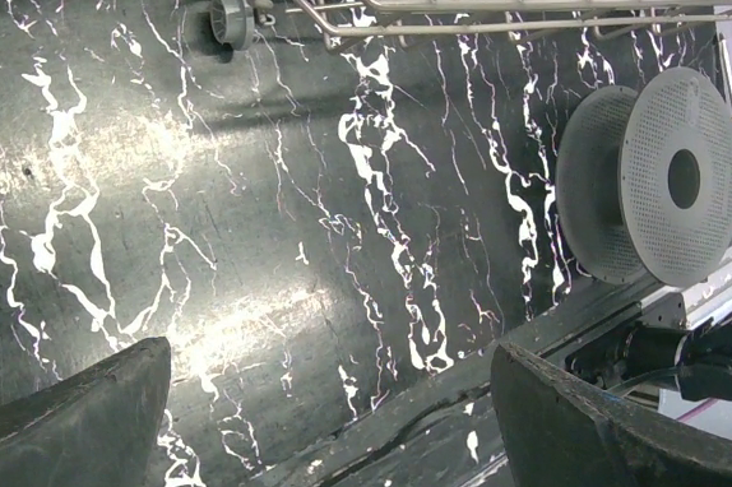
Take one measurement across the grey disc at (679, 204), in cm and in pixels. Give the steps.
True size ≈ 19.6 cm
Endpoints: (679, 68), (679, 286)
Size in the image = 286 − 68 = 218 px
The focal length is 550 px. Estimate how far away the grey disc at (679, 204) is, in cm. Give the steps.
Depth = focal length × true size ÷ size in the image = 550 × 19.6 ÷ 218 = 49.4 cm
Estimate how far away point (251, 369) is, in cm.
37.0
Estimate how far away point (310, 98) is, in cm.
38.1
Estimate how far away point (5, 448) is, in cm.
7.6
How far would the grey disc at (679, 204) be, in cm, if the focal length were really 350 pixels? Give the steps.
Depth = focal length × true size ÷ size in the image = 350 × 19.6 ÷ 218 = 31.5 cm
